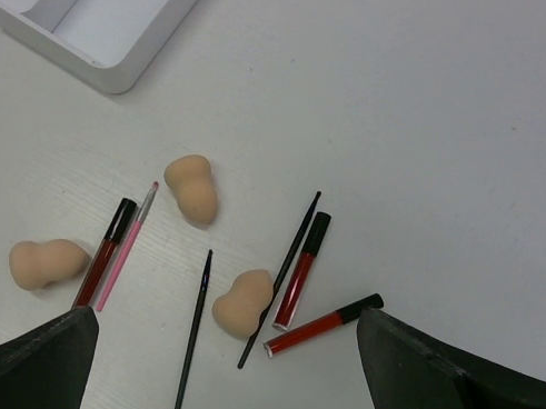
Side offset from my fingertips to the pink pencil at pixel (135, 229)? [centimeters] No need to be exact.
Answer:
left by 7 cm
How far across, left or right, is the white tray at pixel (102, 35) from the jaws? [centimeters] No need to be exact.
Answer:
left by 11 cm
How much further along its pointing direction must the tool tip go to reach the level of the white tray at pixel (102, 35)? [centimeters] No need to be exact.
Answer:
approx. 32 cm
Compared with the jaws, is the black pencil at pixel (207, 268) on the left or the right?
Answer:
left
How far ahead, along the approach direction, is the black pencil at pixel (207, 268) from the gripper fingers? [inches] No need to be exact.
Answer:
approx. 6 in
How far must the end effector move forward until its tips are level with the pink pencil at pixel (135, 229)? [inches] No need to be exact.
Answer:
approx. 7 in
